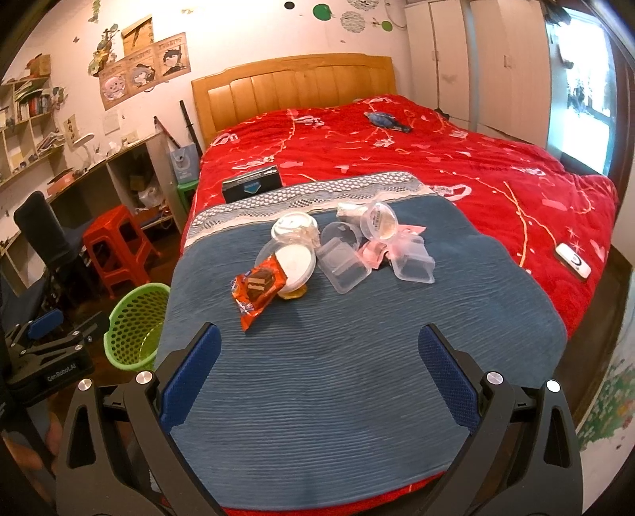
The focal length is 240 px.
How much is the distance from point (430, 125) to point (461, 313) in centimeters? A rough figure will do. 145 cm.
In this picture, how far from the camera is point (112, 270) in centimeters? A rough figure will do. 115 cm.
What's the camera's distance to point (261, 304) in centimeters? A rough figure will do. 30 cm.
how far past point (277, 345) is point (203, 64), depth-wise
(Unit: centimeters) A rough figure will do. 104 cm.
